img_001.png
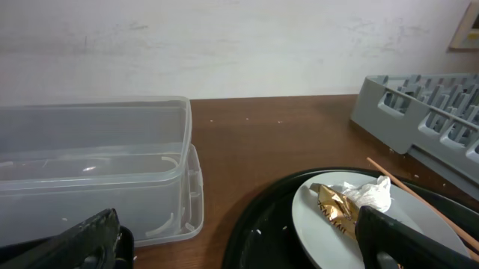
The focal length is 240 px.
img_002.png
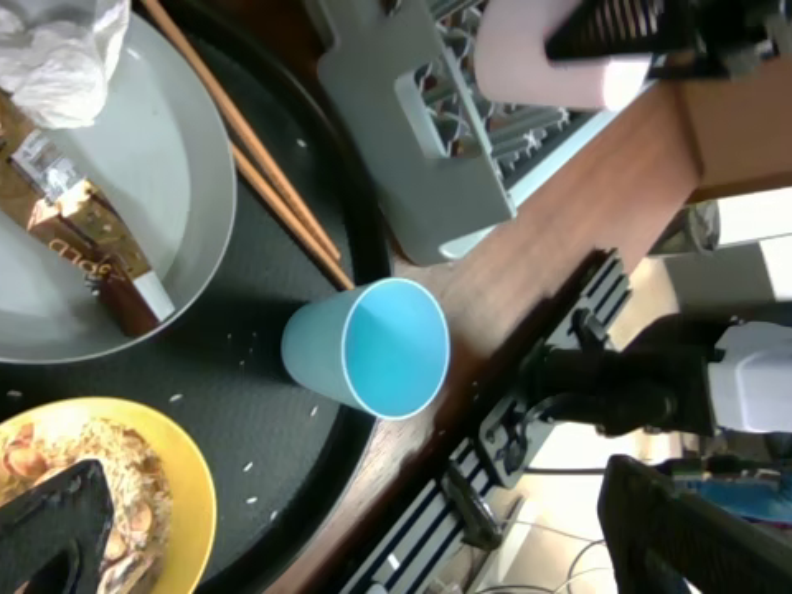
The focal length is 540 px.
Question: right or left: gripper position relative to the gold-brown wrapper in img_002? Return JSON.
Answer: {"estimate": "right"}

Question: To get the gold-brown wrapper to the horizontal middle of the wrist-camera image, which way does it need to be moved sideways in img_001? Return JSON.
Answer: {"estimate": "left"}

